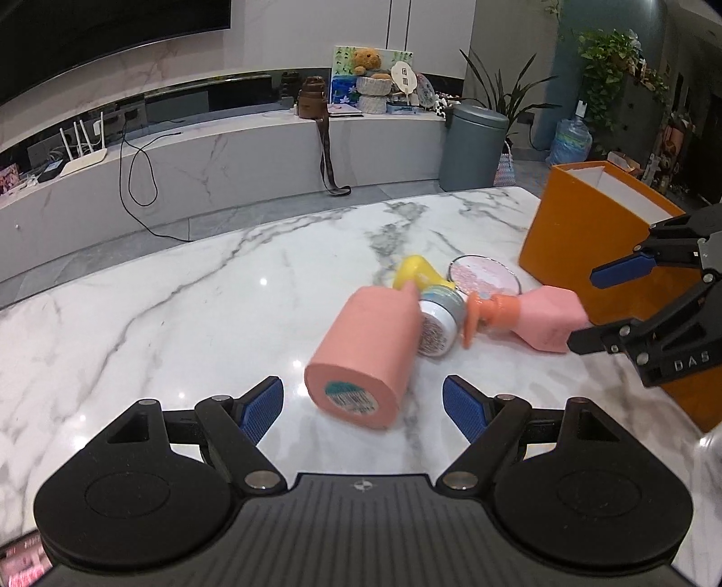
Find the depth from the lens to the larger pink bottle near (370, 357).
16.6 cm, roughly.
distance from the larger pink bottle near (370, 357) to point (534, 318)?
Roughly 13.8 cm in a straight line.
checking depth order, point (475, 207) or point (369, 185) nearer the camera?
Point (475, 207) is in front.
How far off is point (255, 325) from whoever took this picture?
It's roughly 24.6 cm from the lens.
